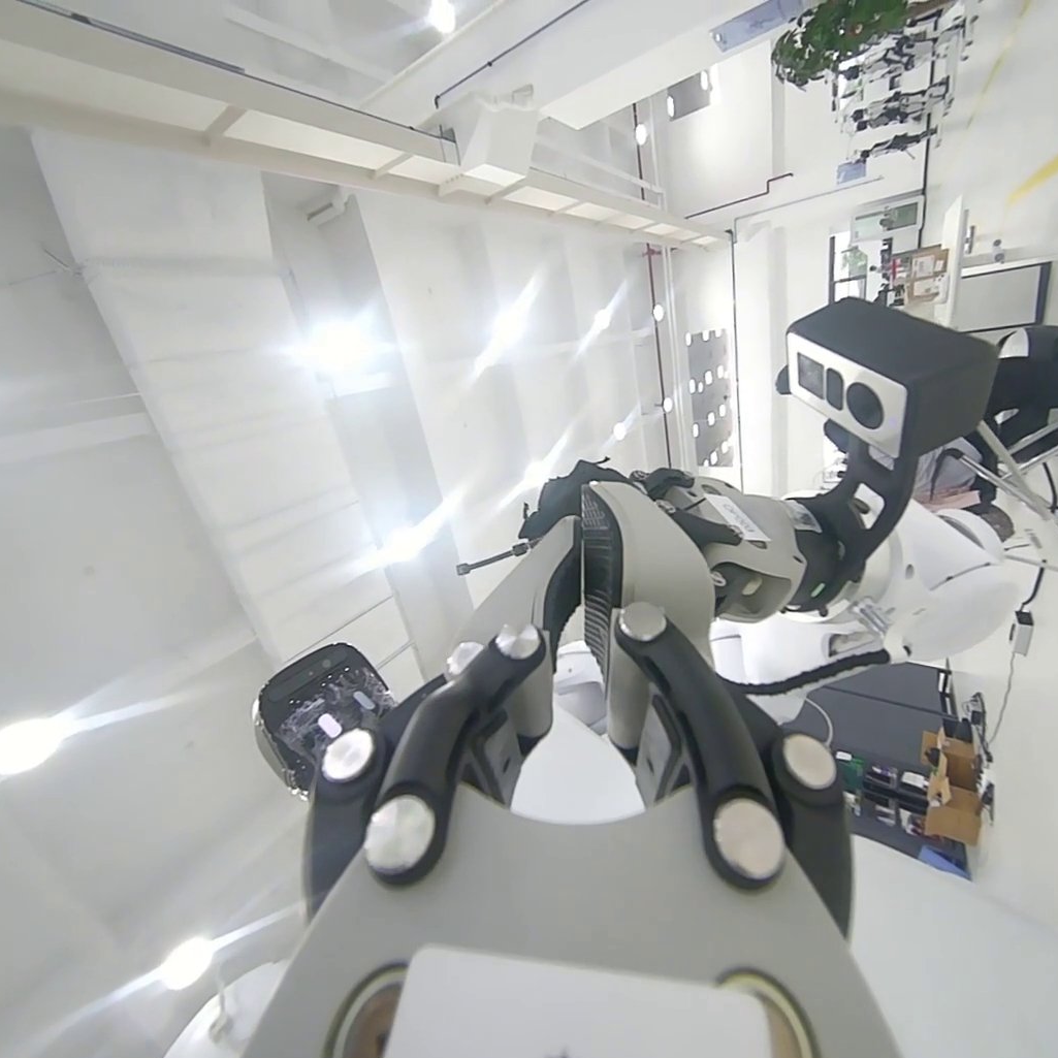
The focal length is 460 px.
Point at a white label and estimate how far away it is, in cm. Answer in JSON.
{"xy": [475, 1020], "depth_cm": 4.3}
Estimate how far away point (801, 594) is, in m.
0.245
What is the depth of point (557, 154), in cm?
566.0
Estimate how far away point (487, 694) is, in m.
0.078
